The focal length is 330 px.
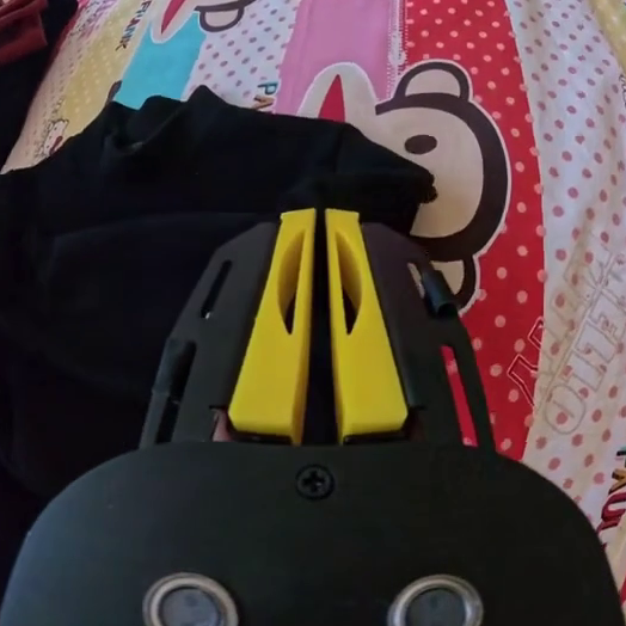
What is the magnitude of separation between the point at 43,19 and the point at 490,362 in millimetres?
697

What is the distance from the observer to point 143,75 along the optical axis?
0.27m

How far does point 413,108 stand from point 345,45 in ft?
0.30

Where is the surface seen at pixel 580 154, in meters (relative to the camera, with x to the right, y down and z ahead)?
(0.188, -0.096, 0.168)

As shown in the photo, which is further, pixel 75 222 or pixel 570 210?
pixel 75 222

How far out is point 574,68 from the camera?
0.542 feet

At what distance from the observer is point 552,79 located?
6.74 inches

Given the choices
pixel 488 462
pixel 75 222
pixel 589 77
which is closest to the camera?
pixel 488 462

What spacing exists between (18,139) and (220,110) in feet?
1.19

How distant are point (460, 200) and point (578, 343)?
11.8cm

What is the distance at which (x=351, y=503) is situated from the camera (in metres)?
0.05

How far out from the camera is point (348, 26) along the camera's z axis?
0.22 meters

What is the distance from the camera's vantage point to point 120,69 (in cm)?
27.5

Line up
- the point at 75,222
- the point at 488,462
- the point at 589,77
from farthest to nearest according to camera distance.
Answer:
the point at 75,222 > the point at 589,77 > the point at 488,462

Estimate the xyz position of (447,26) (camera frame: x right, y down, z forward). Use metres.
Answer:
(0.116, -0.227, 0.192)

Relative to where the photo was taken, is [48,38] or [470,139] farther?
[48,38]

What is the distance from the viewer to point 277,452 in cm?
5.6

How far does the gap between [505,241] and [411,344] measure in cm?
14.9

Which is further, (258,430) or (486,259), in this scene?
(486,259)

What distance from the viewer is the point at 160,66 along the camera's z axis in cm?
26.2

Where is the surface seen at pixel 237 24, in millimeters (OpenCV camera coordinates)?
(-80, -287, 247)

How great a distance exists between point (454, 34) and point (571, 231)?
7.21 inches

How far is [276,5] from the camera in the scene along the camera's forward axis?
0.782ft
